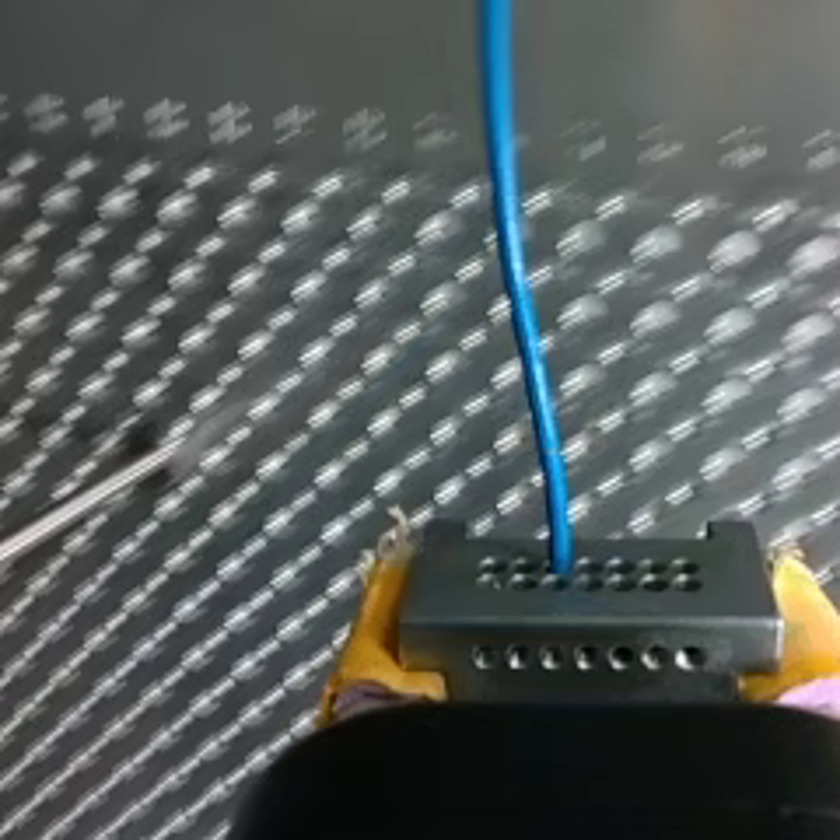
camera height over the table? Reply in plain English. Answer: It's 10.4 in up.
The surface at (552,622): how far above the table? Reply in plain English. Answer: Its height is 6.8 in.
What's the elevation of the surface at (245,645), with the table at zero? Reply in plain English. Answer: Its height is 0.0 in.
